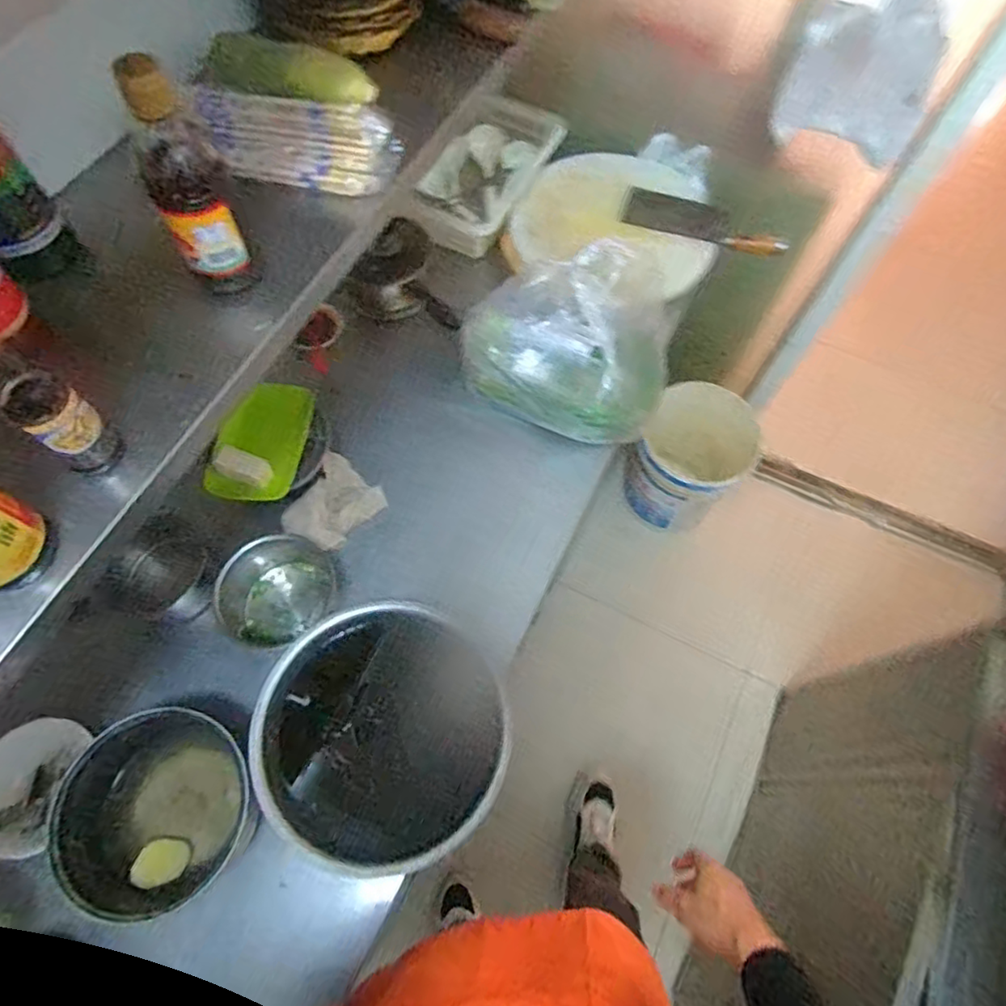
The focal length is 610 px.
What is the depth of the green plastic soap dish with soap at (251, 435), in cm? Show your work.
Edge pixels: (280, 383), (243, 502)
True size: about 16.9 cm
Size in the image = sqrt((280 - 243)^2 + (502 - 383)^2) = 125 px
Depth = focal length * true size / size in the image = 610 * 16.9 / 125 = 82.5 cm
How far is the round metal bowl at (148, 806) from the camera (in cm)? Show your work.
Edge pixels: (148, 709), (148, 920)
True size: about 24.3 cm
Size in the image = 920 - 709 = 211 px
Depth = focal length * true size / size in the image = 610 * 24.3 / 211 = 70.3 cm
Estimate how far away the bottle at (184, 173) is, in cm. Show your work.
Edge pixels: (118, 57), (245, 292)
True size: about 22.5 cm
Size in the image = sqrt((245 - 118)^2 + (292 - 57)^2) = 267 px
Depth = focal length * true size / size in the image = 610 * 22.5 / 267 = 51.4 cm
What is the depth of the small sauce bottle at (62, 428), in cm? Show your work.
Edge pixels: (6, 381), (117, 461)
True size: about 10.6 cm
Size in the image = sqrt((117 - 6)^2 + (461 - 381)^2) = 137 px
Depth = focal length * true size / size in the image = 610 * 10.6 / 137 = 47.2 cm
